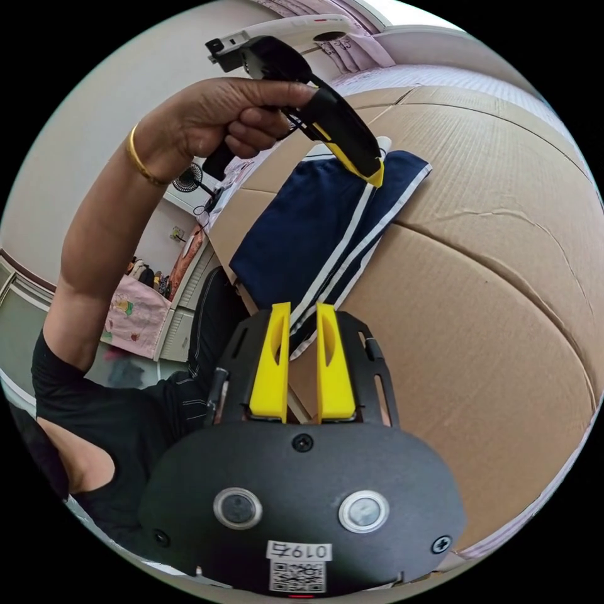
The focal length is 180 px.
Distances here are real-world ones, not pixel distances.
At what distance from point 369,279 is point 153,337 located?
226.6cm

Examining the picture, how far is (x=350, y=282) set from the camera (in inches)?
12.07

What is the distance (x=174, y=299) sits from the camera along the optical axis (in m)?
1.478

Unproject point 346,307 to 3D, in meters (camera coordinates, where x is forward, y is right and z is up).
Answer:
(0.313, 0.082, -0.002)

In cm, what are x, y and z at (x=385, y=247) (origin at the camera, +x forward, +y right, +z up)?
(29.5, 15.6, 10.9)

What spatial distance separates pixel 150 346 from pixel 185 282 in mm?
1010

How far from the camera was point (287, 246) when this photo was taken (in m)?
0.428

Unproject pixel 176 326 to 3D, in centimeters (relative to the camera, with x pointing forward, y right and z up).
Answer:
(166.3, -139.0, -22.4)

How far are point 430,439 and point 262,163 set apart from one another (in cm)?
142.4

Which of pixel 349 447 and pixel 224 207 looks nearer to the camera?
pixel 349 447

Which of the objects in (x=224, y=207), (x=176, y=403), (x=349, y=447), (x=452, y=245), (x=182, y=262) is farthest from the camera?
(x=182, y=262)

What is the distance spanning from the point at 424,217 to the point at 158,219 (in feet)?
7.880

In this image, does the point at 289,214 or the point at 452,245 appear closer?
the point at 452,245

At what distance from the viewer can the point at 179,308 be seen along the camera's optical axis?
158.7 centimetres

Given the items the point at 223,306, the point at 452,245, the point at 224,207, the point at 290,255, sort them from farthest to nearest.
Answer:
1. the point at 224,207
2. the point at 223,306
3. the point at 290,255
4. the point at 452,245

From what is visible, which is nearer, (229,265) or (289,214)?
(289,214)

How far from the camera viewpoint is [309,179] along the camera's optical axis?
1.409 feet

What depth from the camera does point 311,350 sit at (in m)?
0.337

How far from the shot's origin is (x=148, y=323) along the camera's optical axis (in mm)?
1458

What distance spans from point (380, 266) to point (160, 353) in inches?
95.81

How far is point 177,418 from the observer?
0.447 m

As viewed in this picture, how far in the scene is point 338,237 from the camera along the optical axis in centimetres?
31.8

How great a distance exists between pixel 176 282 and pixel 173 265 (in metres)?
0.695
